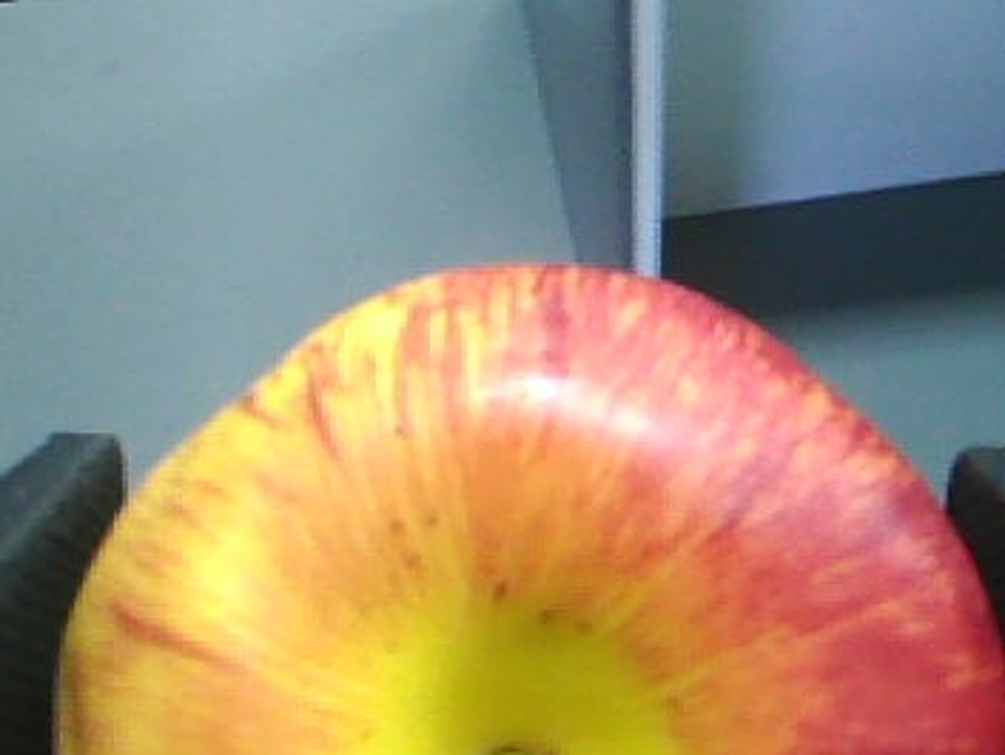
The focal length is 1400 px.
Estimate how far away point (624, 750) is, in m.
0.10
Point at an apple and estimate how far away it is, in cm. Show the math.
Pixel: (533, 611)
Edges: (81, 592), (983, 592)
Span in the image = 983 - 81 = 902 px
True span ≈ 6.5 cm
Distance = focal length * true span / span in the image = 1400 * 6.5 / 902 = 10.1 cm
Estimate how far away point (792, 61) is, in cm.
148.7
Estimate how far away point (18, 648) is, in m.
0.10
